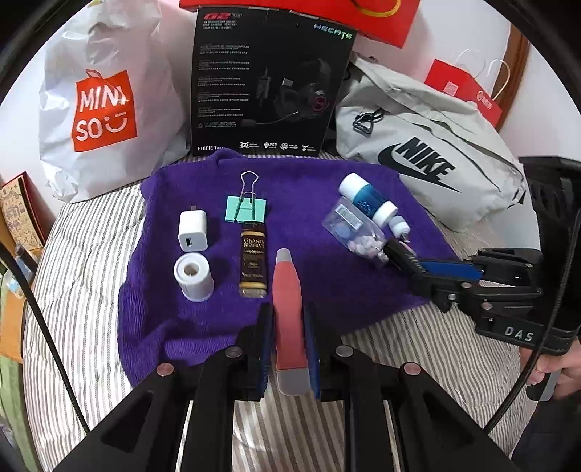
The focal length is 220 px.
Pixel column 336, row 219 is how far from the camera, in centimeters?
about 22.7 centimeters
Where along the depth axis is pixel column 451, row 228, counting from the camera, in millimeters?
about 316 millimeters
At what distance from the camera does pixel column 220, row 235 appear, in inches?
about 8.6 inches
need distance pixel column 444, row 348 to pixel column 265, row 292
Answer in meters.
about 0.207 meters
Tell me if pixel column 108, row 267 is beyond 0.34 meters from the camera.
nope
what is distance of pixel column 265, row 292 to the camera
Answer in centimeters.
about 18.7 centimeters
